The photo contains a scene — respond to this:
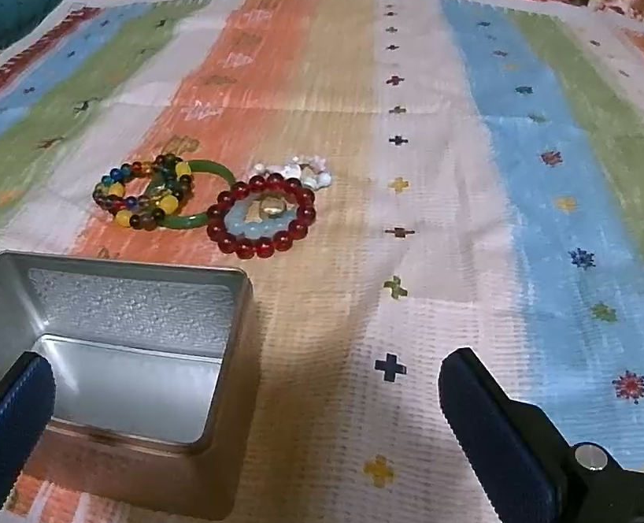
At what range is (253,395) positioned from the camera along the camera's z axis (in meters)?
0.23

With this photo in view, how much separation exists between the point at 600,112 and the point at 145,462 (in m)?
0.53

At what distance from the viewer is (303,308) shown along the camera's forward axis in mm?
284

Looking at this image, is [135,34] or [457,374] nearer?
[457,374]

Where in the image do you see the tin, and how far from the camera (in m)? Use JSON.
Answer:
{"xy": [98, 365], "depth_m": 0.249}

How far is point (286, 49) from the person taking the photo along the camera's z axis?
55.4 cm

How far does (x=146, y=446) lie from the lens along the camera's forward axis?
147mm

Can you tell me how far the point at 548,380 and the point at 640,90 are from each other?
1.585 feet

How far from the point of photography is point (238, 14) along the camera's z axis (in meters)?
0.65

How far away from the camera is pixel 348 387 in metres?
0.24

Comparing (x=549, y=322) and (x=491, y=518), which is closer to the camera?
(x=491, y=518)

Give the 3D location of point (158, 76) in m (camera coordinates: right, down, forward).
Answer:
(-0.188, -0.218, 0.516)

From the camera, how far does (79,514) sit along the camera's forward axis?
0.604ft

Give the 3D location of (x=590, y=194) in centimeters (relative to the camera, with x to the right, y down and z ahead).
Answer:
(22.7, -5.1, 35.8)

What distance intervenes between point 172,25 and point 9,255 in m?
0.55

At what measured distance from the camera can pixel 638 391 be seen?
0.740 ft

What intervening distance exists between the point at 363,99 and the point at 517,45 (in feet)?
0.93

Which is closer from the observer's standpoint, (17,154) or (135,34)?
(17,154)
